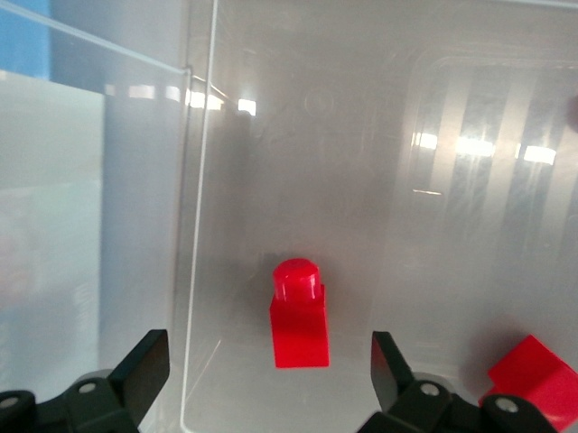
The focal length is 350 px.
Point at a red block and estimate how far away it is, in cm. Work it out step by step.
Position in the image: (298, 313)
Opposite edges: (294, 259), (302, 366)
Span in pixels = sqrt((302 - 294)^2 + (366 - 259)^2) = 107 px
Real span: about 6.0 cm
Distance from the camera = focal length * real span / span in pixels = 350 * 6.0 / 107 = 19.6 cm
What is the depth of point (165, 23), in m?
0.200
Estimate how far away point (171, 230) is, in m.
0.226
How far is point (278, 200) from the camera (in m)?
0.214
